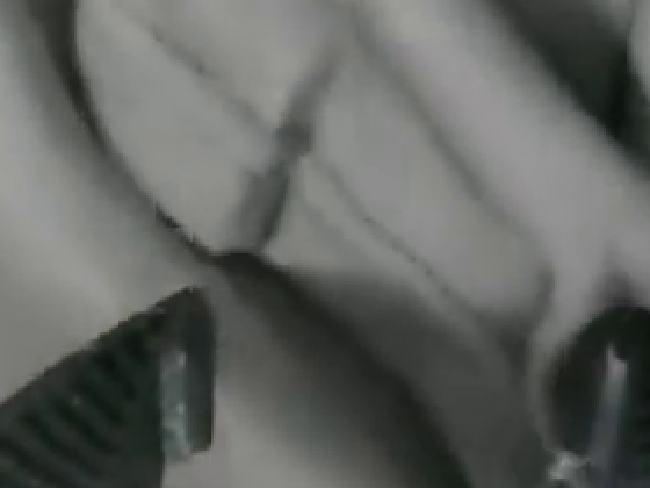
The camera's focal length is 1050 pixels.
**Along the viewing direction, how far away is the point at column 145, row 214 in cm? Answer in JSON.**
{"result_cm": 14.3}

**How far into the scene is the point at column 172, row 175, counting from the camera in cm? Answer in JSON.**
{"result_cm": 13.9}

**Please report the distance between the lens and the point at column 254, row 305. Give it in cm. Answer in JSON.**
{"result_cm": 14.4}

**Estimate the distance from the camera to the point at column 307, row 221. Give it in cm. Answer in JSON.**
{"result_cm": 13.9}

